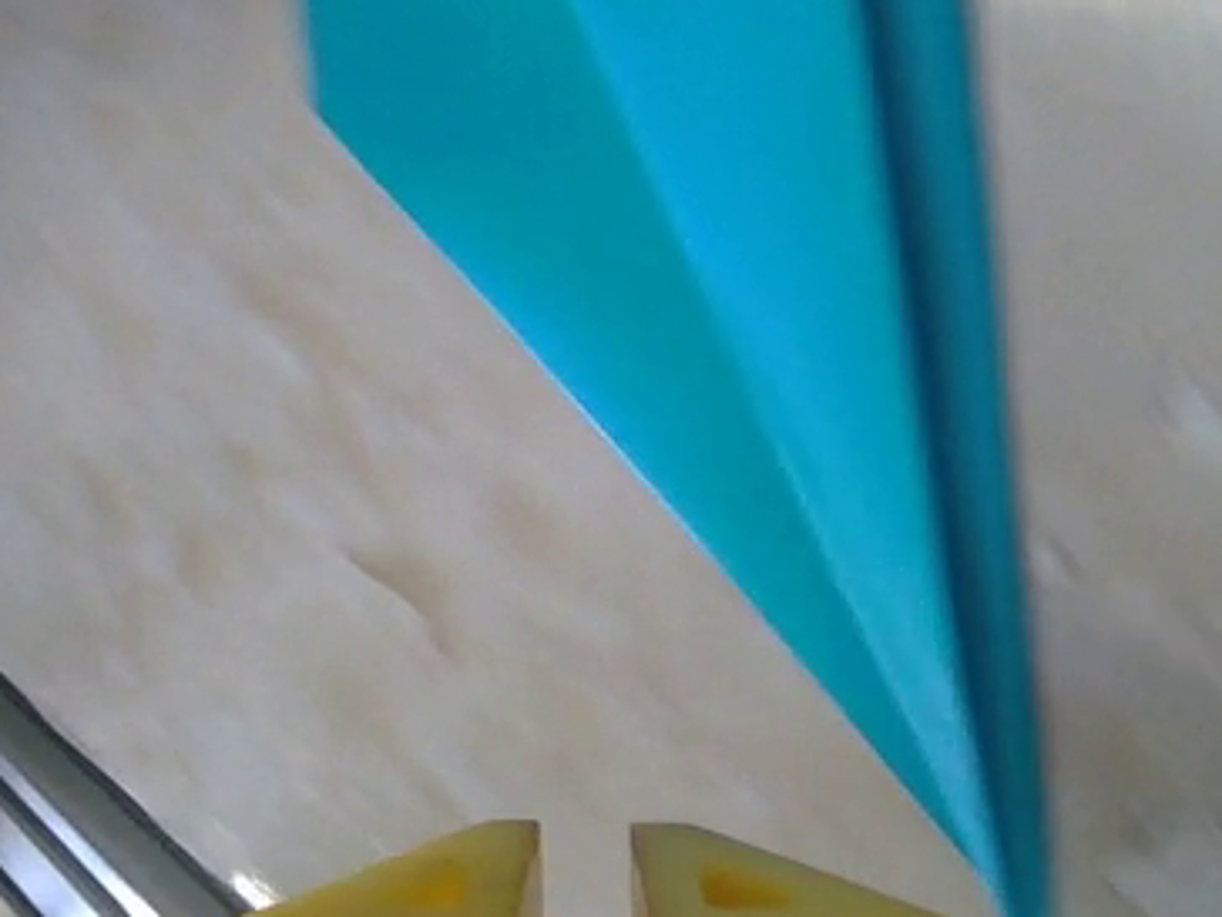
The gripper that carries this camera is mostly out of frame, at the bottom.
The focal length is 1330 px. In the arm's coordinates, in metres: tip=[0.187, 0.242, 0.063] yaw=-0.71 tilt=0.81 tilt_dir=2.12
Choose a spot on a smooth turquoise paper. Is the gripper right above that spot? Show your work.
Smooth turquoise paper: pixel (639, 45)
Going straight down, the gripper lands at: (962, 660)
Gap right in the image ≈ -0.040 m
Gap up in the image ≈ 0.059 m
Image right, in the arm's axes = (cos(yaw), sin(yaw)) = (cos(-0.71), sin(-0.71)) = (0.758, -0.652)
Image up, in the arm's axes = (-sin(yaw), cos(yaw)) = (0.652, 0.758)
Move = gap right × image right + gap up × image up = -0.040 × (0.758, -0.652) + 0.059 × (0.652, 0.758) = (0.008, 0.071) m
Target = tip + move = (0.187, 0.242) + (0.008, 0.071) = (0.195, 0.313) m
Distance to move = √(0.008² + 0.071²) = 0.071 m
Lined up (within 0.02 m)? 0.071 ≥ 0.02, so no
